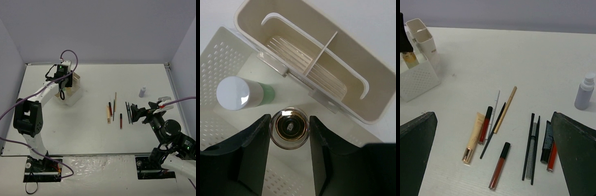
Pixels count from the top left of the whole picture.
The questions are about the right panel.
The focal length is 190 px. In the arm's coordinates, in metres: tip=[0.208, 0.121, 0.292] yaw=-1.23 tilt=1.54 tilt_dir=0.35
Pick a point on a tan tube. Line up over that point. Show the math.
Tan tube: pixel (474, 136)
Going straight down, the gripper lands at: (516, 194)
Gap right in the picture ≈ -0.089 m
Gap up in the picture ≈ 0.123 m
Picture right, in the arm's axes = (cos(yaw), sin(yaw)) = (cos(-1.23), sin(-1.23)) = (0.334, -0.942)
Picture up, in the arm's axes = (-sin(yaw), cos(yaw)) = (0.942, 0.334)
Move = gap right × picture right + gap up × picture up = -0.089 × (0.334, -0.942) + 0.123 × (0.942, 0.334) = (0.086, 0.125) m
Target = tip + move = (0.208, 0.121) + (0.086, 0.125) = (0.294, 0.246) m
Distance to move = √(0.086² + 0.125²) = 0.152 m
Lined up before the move (within 0.02 m)? 0.152 ≥ 0.02, so no
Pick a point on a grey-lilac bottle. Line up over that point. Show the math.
Grey-lilac bottle: pixel (584, 92)
Going straight down, the gripper lands at: (516, 194)
Gap right in the picture ≈ 0.170 m
Gap up in the picture ≈ 0.189 m
Picture right, in the arm's axes = (cos(yaw), sin(yaw)) = (cos(-1.23), sin(-1.23)) = (0.334, -0.942)
Picture up, in the arm's axes = (-sin(yaw), cos(yaw)) = (0.942, 0.334)
Move = gap right × picture right + gap up × picture up = 0.170 × (0.334, -0.942) + 0.189 × (0.942, 0.334) = (0.235, -0.097) m
Target = tip + move = (0.208, 0.121) + (0.235, -0.097) = (0.443, 0.024) m
Distance to move = √(0.235² + (-0.097)²) = 0.254 m
Lined up before the move (within 0.02 m)? 0.254 ≥ 0.02, so no
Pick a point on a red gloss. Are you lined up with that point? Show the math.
Red gloss: pixel (500, 165)
Going straight down, the gripper lands at: (516, 194)
Gap right in the picture ≈ -0.030 m
Gap up in the picture ≈ 0.056 m
Picture right, in the arm's axes = (cos(yaw), sin(yaw)) = (cos(-1.23), sin(-1.23)) = (0.334, -0.942)
Picture up, in the arm's axes = (-sin(yaw), cos(yaw)) = (0.942, 0.334)
Move = gap right × picture right + gap up × picture up = -0.030 × (0.334, -0.942) + 0.056 × (0.942, 0.334) = (0.043, 0.047) m
Target = tip + move = (0.208, 0.121) + (0.043, 0.047) = (0.251, 0.168) m
Distance to move = √(0.043² + 0.047²) = 0.064 m
Lined up (within 0.02 m)? 0.064 ≥ 0.02, so no
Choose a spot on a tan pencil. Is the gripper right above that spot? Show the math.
Tan pencil: pixel (505, 109)
Going straight down, the gripper lands at: (516, 194)
Gap right in the picture ≈ -0.015 m
Gap up in the picture ≈ 0.201 m
Picture right, in the arm's axes = (cos(yaw), sin(yaw)) = (cos(-1.23), sin(-1.23)) = (0.334, -0.942)
Picture up, in the arm's axes = (-sin(yaw), cos(yaw)) = (0.942, 0.334)
Move = gap right × picture right + gap up × picture up = -0.015 × (0.334, -0.942) + 0.201 × (0.942, 0.334) = (0.184, 0.081) m
Target = tip + move = (0.208, 0.121) + (0.184, 0.081) = (0.392, 0.202) m
Distance to move = √(0.184² + 0.081²) = 0.201 m
Lined up (within 0.02 m)? 0.201 ≥ 0.02, so no
